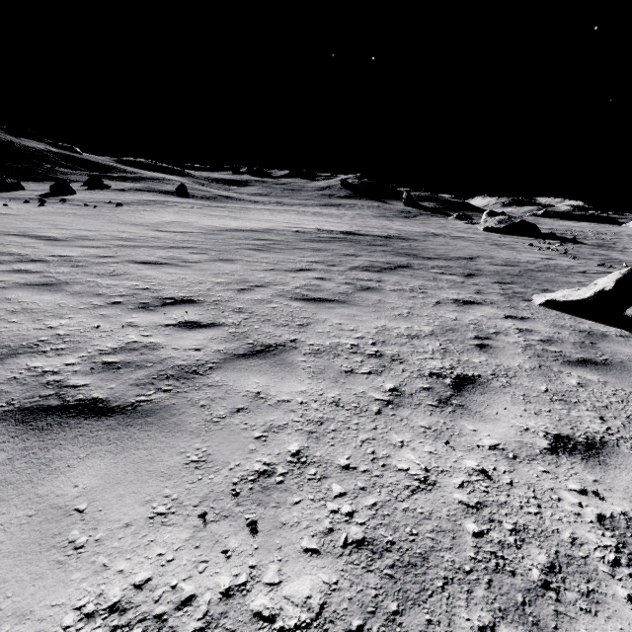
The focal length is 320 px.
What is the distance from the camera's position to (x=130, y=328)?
3.80 metres

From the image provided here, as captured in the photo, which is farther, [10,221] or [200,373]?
[10,221]

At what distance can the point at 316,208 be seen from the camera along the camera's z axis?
160 feet

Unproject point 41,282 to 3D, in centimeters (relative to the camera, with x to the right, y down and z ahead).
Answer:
(-447, -54, 516)

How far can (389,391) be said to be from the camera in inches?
119

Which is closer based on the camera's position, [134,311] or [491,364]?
[491,364]

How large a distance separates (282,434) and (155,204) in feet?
93.1

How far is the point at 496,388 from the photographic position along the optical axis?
331 cm

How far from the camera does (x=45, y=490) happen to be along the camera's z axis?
167cm

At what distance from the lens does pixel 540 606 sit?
138 cm

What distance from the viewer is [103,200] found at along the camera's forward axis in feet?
82.9

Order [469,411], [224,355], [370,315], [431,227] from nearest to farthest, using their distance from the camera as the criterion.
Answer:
[469,411] → [224,355] → [370,315] → [431,227]

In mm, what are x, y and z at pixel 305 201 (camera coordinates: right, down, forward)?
(-2023, -22254, 61656)

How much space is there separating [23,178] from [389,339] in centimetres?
5332

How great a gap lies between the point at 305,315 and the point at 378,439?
2837 mm

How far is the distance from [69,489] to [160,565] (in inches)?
28.6

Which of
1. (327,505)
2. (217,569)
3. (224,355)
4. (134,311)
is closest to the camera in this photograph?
(217,569)

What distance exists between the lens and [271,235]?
49.9ft

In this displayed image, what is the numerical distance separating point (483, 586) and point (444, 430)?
119cm

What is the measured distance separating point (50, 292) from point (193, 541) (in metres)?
4.91

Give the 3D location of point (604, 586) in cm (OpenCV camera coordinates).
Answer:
(137, 128, 149)

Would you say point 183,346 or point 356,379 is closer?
point 356,379

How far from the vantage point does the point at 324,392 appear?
114 inches
